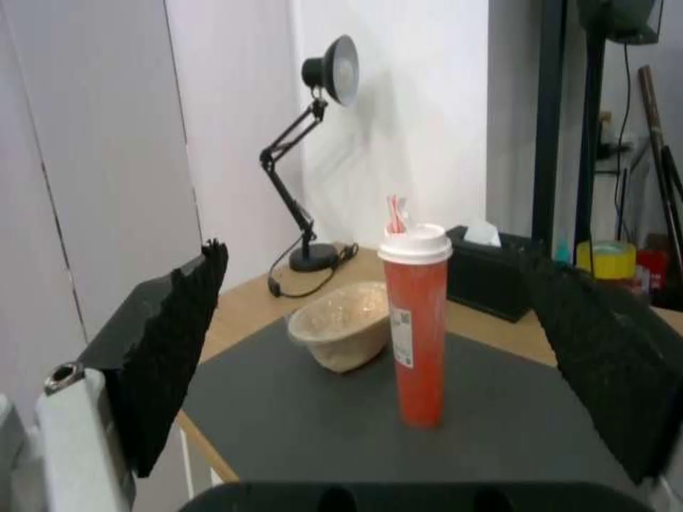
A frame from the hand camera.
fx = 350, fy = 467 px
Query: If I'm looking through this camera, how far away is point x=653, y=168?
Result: Approximately 92.1 inches
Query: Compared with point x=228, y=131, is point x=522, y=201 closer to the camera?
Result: Yes
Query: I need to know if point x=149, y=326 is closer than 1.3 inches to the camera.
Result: No
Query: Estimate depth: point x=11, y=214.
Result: Approximately 35.8 inches
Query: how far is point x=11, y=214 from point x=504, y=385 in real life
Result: Approximately 47.8 inches
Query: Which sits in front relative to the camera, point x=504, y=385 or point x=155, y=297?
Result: Point x=155, y=297
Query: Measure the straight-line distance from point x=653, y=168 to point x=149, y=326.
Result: Approximately 124.8 inches
